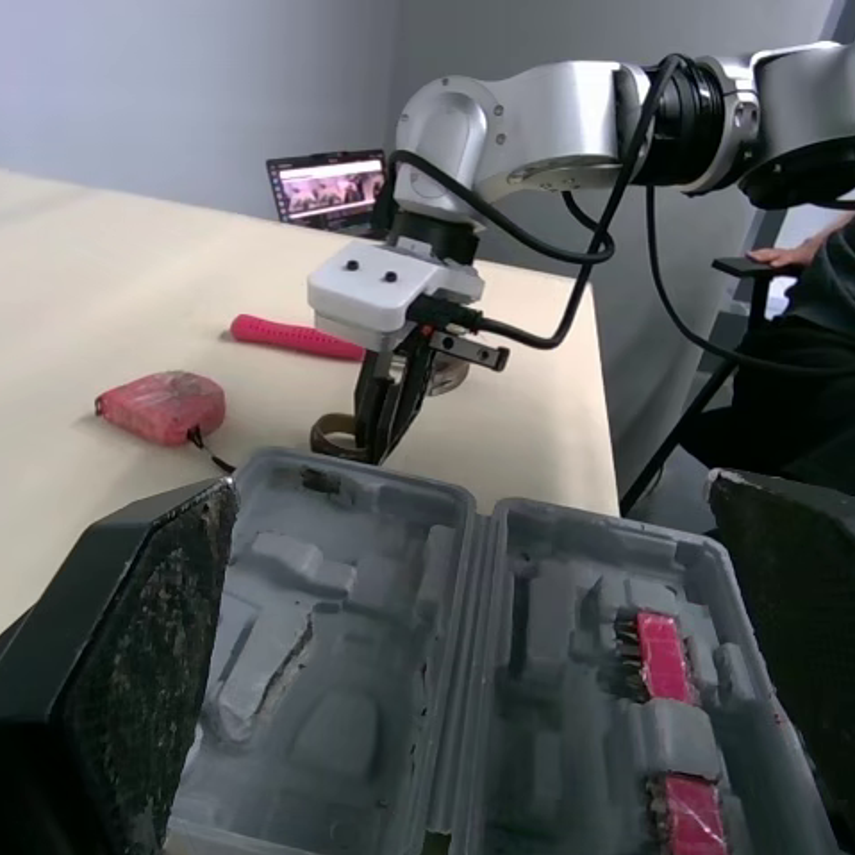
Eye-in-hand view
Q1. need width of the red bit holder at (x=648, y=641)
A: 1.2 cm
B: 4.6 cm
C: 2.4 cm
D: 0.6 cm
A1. C

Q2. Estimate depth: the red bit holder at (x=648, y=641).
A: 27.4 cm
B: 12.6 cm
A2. A

